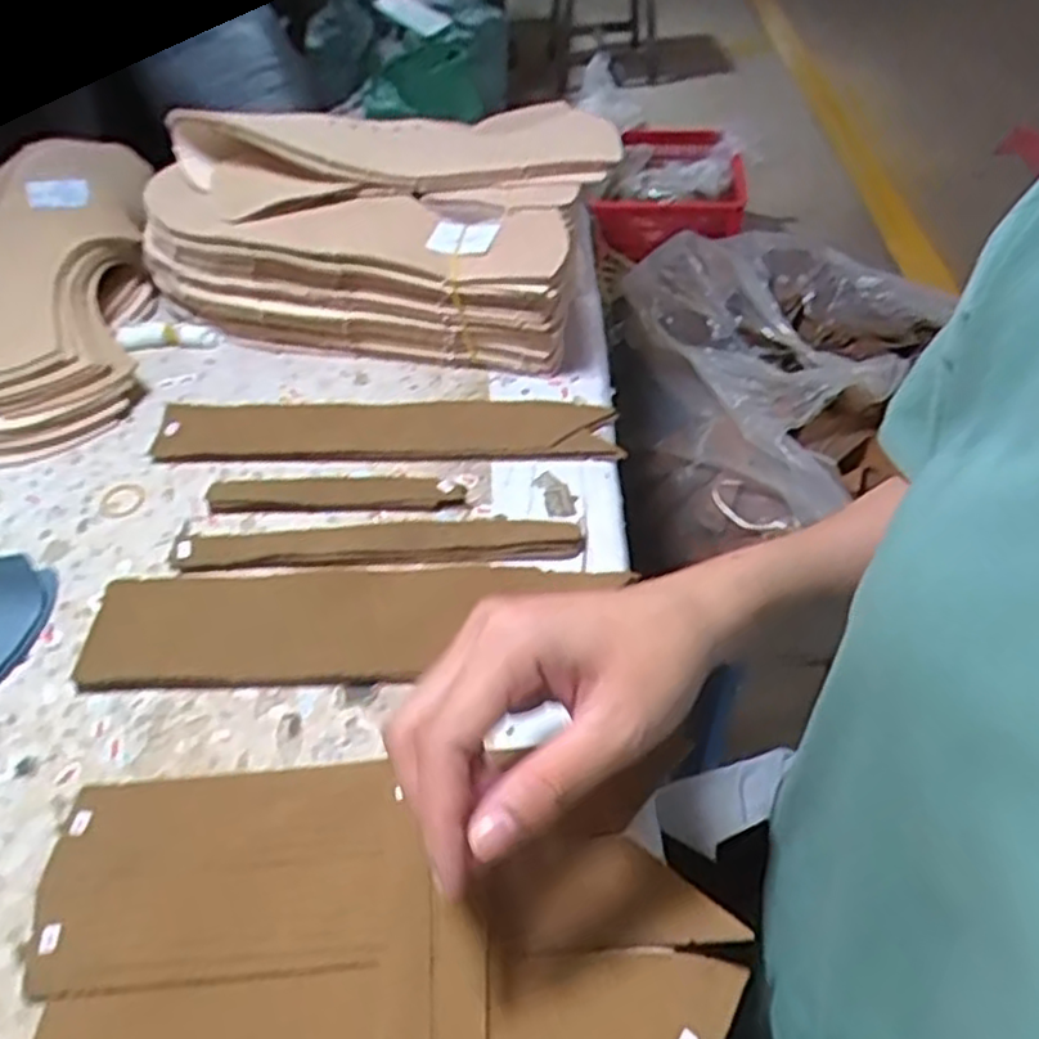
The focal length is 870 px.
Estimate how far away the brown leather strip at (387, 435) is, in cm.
47.3
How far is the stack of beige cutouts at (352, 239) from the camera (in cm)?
53.4
